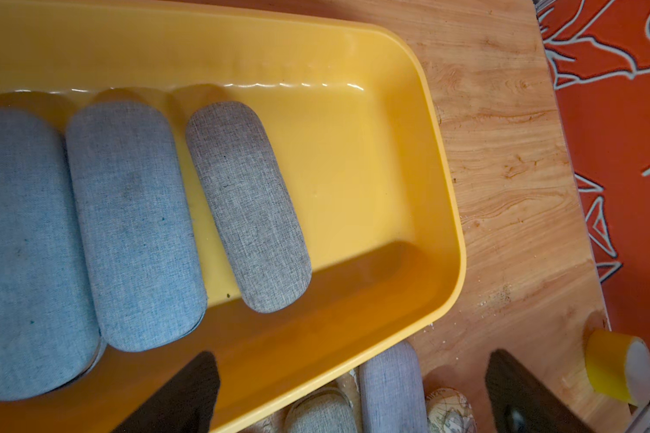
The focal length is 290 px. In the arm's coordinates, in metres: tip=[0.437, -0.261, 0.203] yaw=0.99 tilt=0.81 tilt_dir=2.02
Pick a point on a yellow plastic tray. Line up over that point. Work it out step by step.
Yellow plastic tray: pixel (39, 51)
Going straight down, the gripper lands at: (257, 308)
Gap right in the picture ≈ -0.140 m
Gap up in the picture ≈ 0.151 m
Picture right, in the arm's axes = (cos(yaw), sin(yaw)) = (cos(0.99), sin(0.99)) = (0.549, 0.836)
Picture up, in the arm's axes = (-sin(yaw), cos(yaw)) = (-0.836, 0.549)
Move = gap right × picture right + gap up × picture up = -0.140 × (0.549, 0.836) + 0.151 × (-0.836, 0.549) = (-0.203, -0.034) m
Target = tip + move = (0.437, -0.261) + (-0.203, -0.034) = (0.234, -0.295) m
Distance to move = √((-0.203)² + (-0.034)²) = 0.206 m
Already lined up (within 0.02 m)? 0.206 ≥ 0.02, so no
